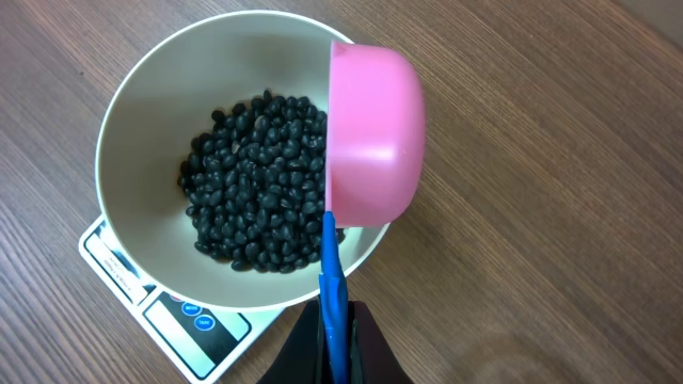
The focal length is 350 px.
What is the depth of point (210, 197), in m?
0.22
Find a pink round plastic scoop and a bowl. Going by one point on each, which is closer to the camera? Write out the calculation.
Pink round plastic scoop: pixel (367, 134), depth ≈ 12.5 cm
Bowl: pixel (129, 117), depth ≈ 19.9 cm
Compare the depths: 12.5 < 19.9
Answer: pink round plastic scoop
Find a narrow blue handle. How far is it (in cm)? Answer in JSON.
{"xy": [332, 288], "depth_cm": 7.9}
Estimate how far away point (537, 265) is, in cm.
26.8
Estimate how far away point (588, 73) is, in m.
0.29
